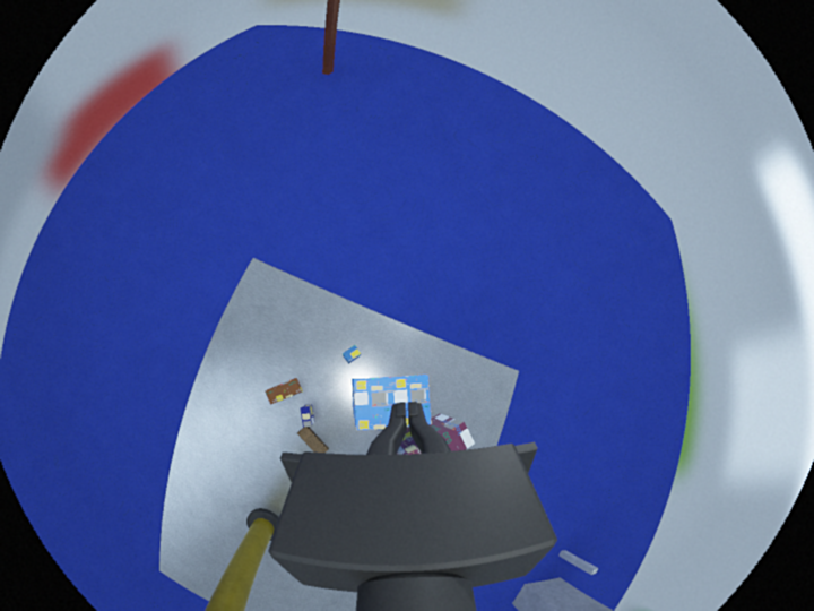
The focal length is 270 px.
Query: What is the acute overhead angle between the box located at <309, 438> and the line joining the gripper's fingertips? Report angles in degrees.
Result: 50 degrees
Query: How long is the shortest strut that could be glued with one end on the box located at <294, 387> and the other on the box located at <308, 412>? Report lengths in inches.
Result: 1.1 inches
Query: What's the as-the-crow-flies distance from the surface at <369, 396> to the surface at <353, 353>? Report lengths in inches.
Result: 6.3 inches
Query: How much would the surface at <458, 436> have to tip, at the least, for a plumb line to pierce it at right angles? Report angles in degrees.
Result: 0 degrees
